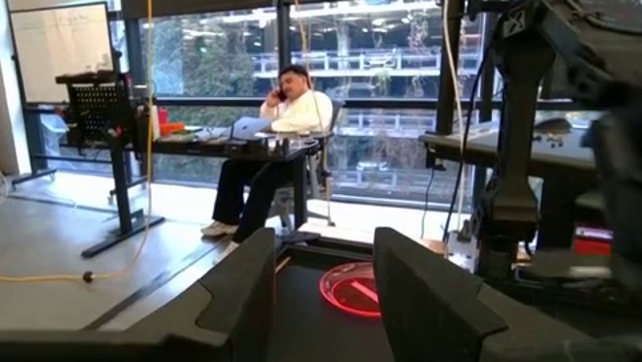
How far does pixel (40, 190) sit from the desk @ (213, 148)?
9.2 feet
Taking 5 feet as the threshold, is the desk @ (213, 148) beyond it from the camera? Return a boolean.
true
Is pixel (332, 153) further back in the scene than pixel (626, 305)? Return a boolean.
true
